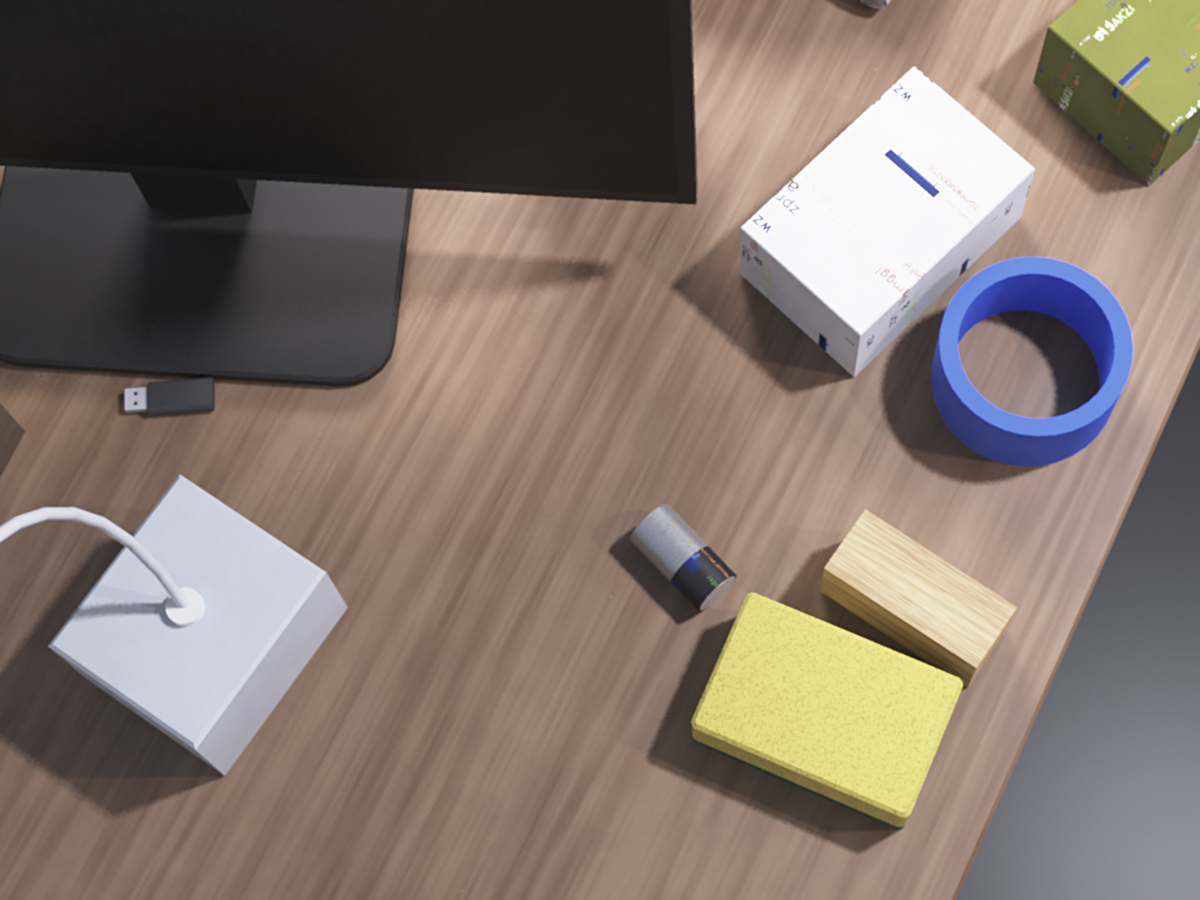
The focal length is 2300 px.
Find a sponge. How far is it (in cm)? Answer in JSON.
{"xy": [825, 710], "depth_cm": 108.0}
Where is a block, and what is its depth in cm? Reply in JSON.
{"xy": [916, 598], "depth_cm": 108.9}
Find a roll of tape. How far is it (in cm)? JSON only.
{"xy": [1057, 300], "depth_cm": 115.7}
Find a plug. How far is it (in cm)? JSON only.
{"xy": [172, 397], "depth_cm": 118.0}
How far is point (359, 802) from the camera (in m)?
1.116
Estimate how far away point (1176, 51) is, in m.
1.152
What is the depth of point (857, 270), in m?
1.126
